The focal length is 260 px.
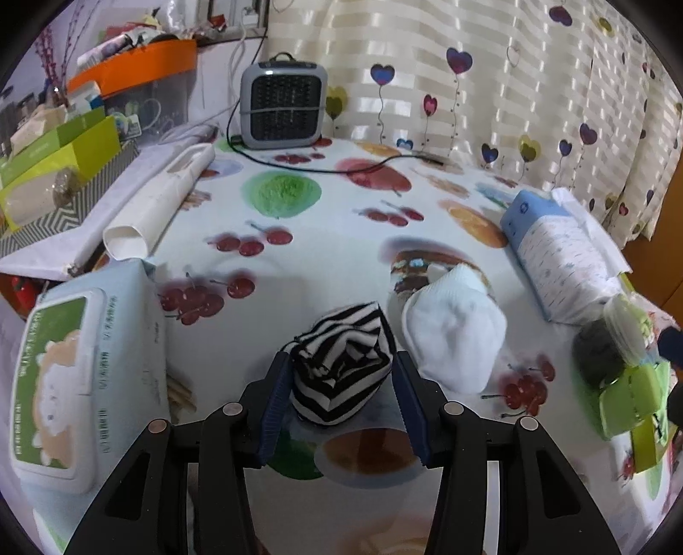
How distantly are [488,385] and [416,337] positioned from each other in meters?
0.066

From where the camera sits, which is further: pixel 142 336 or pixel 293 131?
pixel 293 131

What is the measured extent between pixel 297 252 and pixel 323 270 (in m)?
0.027

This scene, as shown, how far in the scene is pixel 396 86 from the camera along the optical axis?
38.2 cm

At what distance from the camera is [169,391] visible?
119mm

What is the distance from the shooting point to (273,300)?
16.8cm

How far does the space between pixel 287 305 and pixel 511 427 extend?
0.141 meters

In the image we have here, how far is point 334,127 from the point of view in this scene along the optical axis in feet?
1.503

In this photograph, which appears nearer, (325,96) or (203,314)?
(203,314)

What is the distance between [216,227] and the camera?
20.9cm

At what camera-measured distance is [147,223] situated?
16.1 centimetres

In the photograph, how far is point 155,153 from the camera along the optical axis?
329 millimetres

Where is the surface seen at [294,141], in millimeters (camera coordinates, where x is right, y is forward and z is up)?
(-66, 328, 211)

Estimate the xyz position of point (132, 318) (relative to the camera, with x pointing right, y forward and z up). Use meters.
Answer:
(-0.094, 0.091, -0.013)

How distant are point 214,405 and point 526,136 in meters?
0.778

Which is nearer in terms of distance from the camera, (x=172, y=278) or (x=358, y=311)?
(x=358, y=311)

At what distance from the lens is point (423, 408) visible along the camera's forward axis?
7.9cm
